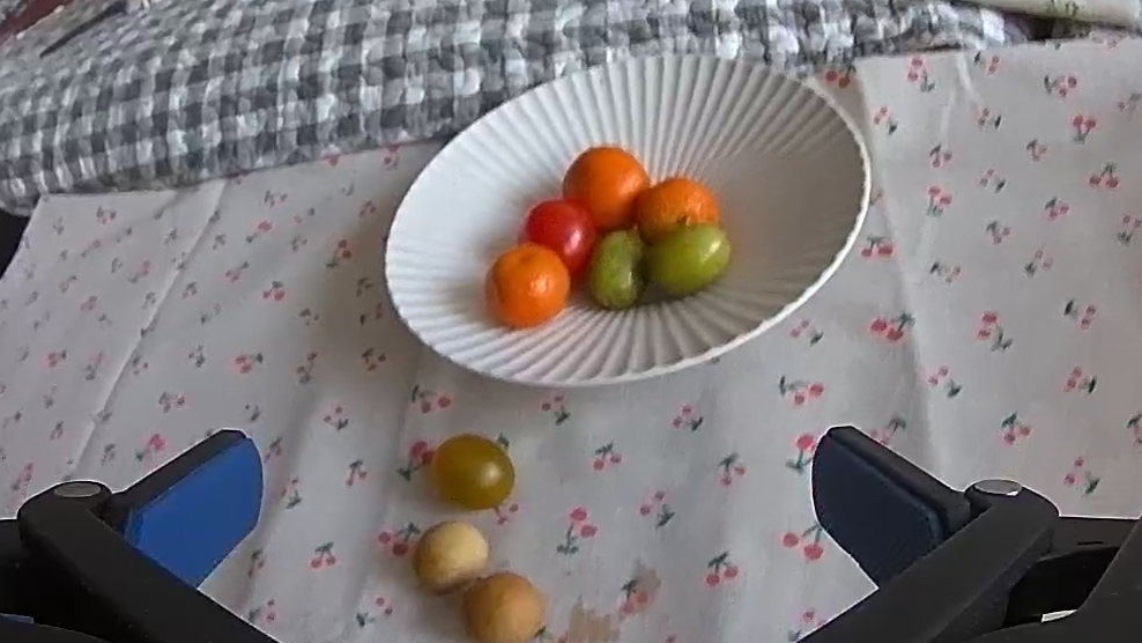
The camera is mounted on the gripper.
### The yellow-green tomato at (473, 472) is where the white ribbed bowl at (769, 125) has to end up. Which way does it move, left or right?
Left.

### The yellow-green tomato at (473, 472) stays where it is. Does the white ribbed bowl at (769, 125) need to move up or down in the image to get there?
Down.

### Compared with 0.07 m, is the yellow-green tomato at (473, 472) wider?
No.

